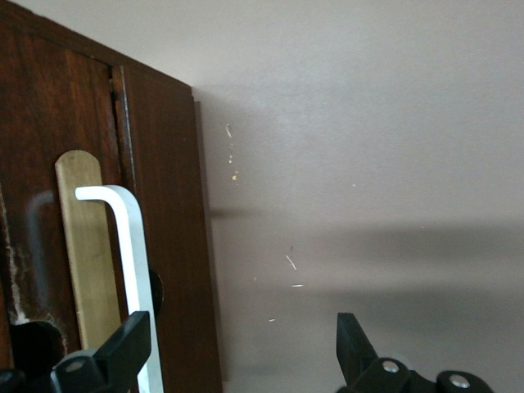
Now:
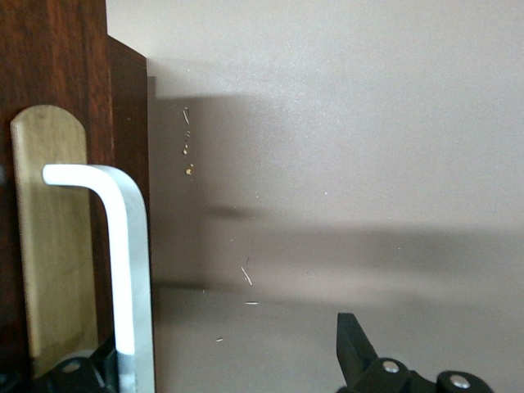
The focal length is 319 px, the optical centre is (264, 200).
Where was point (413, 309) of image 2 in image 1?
[441, 280]
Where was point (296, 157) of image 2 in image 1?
[325, 157]
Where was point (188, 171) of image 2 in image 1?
[234, 177]
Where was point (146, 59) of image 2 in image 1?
[191, 87]
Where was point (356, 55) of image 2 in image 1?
[369, 65]
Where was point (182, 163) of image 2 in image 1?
[229, 171]
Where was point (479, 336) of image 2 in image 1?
[503, 300]
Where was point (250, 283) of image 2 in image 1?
[295, 268]
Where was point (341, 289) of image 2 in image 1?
[374, 267]
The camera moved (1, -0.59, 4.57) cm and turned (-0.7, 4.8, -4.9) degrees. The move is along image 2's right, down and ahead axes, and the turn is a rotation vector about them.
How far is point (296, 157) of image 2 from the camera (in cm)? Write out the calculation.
Same point in image 1: (325, 157)
Lens distortion: small
With the camera's turn undone = (325, 157) rotated by (0.7, -4.8, 4.9) degrees = (301, 158)
Disparity in x = 301 − 296 = 5 px, too small to triangulate
Estimated depth ≈ 24.7 cm
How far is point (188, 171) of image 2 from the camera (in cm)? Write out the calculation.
Same point in image 1: (234, 177)
Lens distortion: small
With the camera's turn undone = (234, 177) rotated by (0.7, -4.8, 4.9) degrees = (209, 169)
Disparity in x = 209 − 188 = 21 px
Pixels from centre = 209 − 264 = -55 px
Depth = (focal length × move right − pixels from centre × move ahead) ÷ disparity = (319 × 1 − (-55) × 4.57) ÷ 21 = (319 − (-251.35)) ÷ 21 = 570.35 ÷ 21 = 27.2 cm
